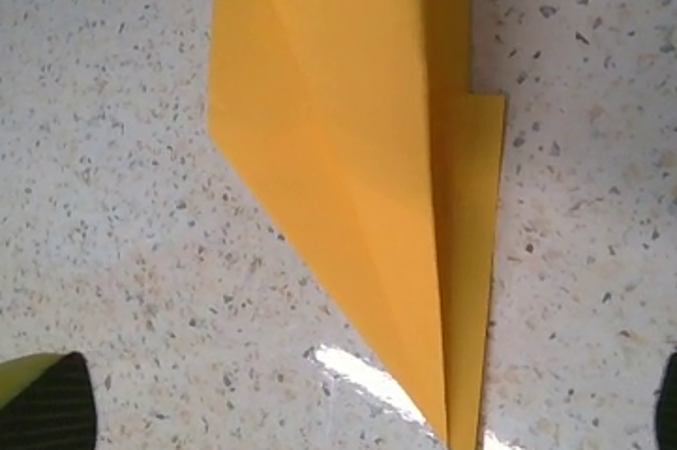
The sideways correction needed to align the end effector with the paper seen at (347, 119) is 0.6 cm to the left.
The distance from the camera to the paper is 19.0 cm.
